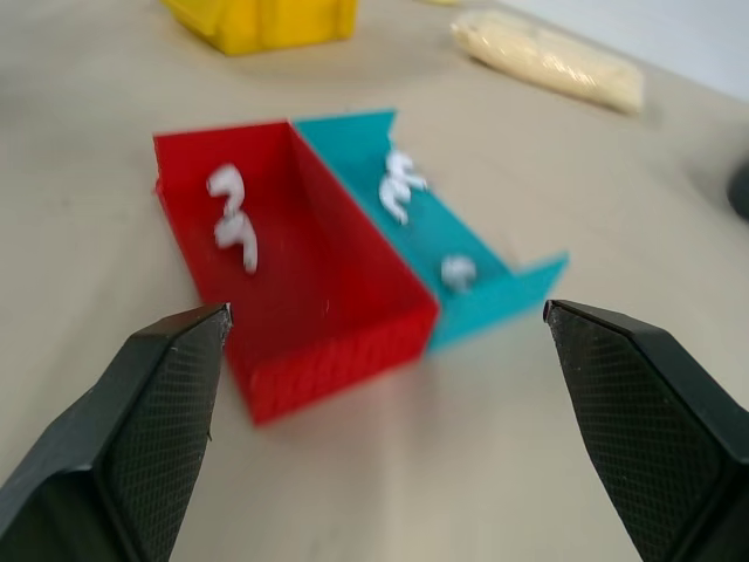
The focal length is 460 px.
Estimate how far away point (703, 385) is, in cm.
6.4
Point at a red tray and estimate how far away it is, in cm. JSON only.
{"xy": [331, 256], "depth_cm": 24.4}
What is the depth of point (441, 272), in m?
0.248
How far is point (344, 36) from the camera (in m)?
0.484
